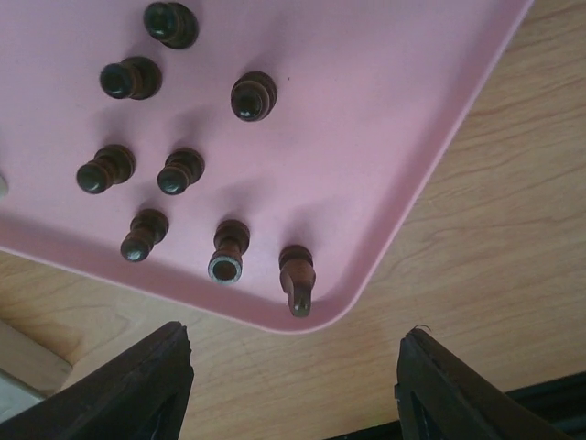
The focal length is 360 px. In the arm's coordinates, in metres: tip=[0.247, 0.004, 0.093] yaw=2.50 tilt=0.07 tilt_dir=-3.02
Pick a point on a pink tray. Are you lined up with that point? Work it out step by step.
Pink tray: pixel (379, 78)
Going straight down, the gripper lands at: (289, 224)
Offset right in the image ≈ 0.037 m
Offset up in the image ≈ 0.065 m
Image right, in the arm's axes = (cos(yaw), sin(yaw)) = (cos(2.50), sin(2.50)) = (-0.801, 0.598)
Image up, in the arm's axes = (-sin(yaw), cos(yaw)) = (-0.598, -0.801)
Move = offset right · image right + offset up · image up = 0.037 · (-0.801, 0.598) + 0.065 · (-0.598, -0.801) = (-0.069, -0.030) m
Goal = tip + move = (0.247, 0.004) + (-0.069, -0.030) = (0.178, -0.026) m
Distance to move = √((-0.069)² + (-0.030)²) = 0.075 m
Lined up (within 0.02 m)? 0.075 ≥ 0.02, so no
